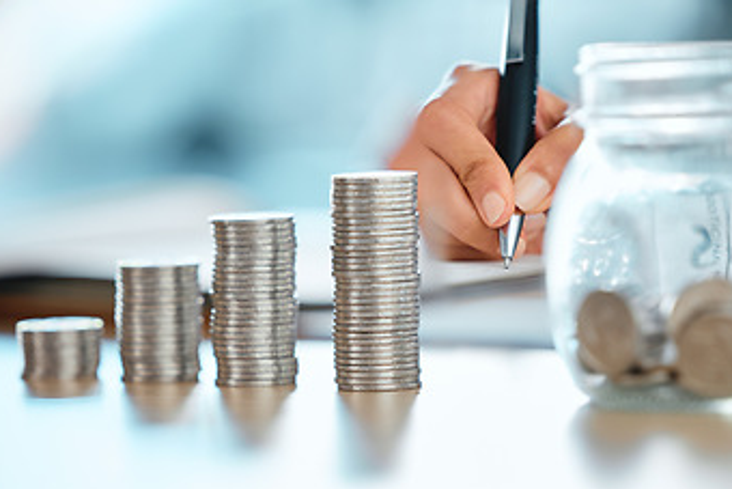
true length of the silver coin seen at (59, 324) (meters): 0.028
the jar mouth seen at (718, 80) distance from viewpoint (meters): 0.583
